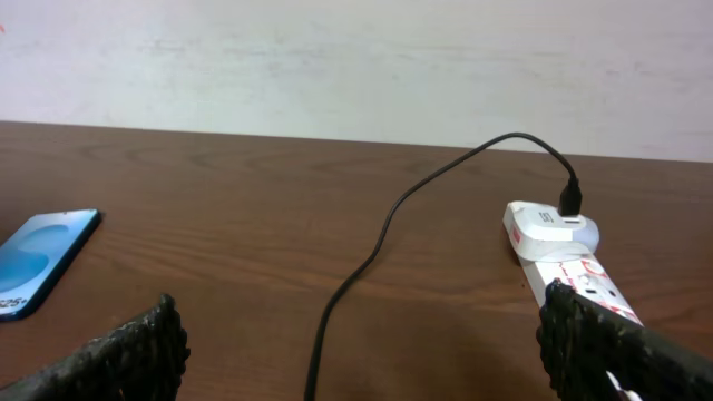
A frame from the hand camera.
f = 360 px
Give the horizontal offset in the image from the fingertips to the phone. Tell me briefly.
Roughly 0.32 m to the left for the phone.

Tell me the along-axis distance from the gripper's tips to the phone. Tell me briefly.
0.23 m forward.

